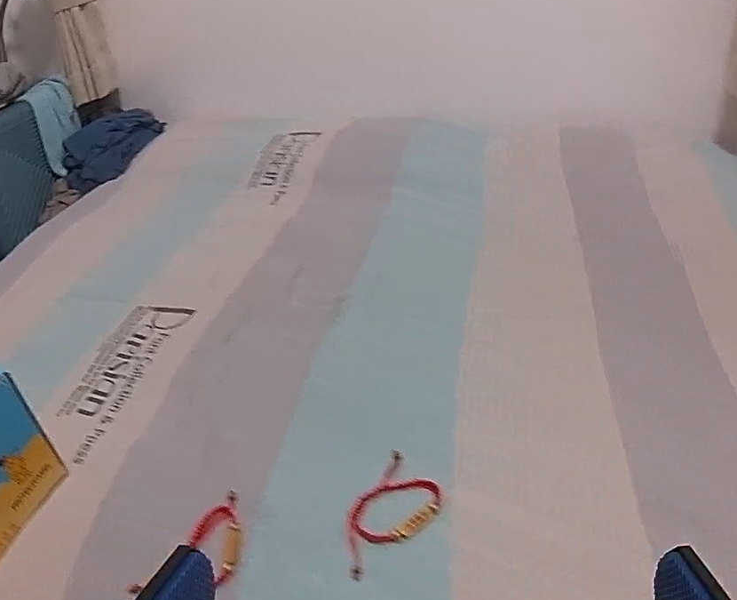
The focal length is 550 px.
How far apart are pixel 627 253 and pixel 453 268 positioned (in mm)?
255

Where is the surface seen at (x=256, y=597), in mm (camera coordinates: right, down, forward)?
(-83, 198, 329)

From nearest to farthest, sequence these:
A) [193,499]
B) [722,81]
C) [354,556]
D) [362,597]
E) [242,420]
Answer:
[362,597]
[354,556]
[193,499]
[242,420]
[722,81]

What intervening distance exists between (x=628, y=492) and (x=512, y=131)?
0.859m

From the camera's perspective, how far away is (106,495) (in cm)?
41.2

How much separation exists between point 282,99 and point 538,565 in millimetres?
1139

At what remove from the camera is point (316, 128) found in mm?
1127

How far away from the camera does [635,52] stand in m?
0.997

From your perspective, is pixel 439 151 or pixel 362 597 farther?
pixel 439 151

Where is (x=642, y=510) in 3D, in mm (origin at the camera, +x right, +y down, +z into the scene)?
(210, 157, 360)

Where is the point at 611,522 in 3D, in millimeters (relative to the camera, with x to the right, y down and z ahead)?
(180, 162, 354)

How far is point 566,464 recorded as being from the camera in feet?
1.343

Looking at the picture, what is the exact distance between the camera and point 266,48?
1.149 m

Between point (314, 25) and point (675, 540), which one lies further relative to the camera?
point (314, 25)

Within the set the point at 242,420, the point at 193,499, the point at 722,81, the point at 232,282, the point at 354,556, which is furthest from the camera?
the point at 722,81

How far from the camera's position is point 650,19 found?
948 millimetres

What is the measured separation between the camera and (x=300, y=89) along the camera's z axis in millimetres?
1190

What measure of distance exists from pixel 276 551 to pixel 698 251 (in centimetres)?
70.5

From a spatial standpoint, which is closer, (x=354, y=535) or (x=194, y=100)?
(x=354, y=535)

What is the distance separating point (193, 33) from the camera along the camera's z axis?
115.0 cm

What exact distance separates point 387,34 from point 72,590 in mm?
1125

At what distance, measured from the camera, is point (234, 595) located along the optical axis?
0.330 metres

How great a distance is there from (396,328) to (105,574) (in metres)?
0.381
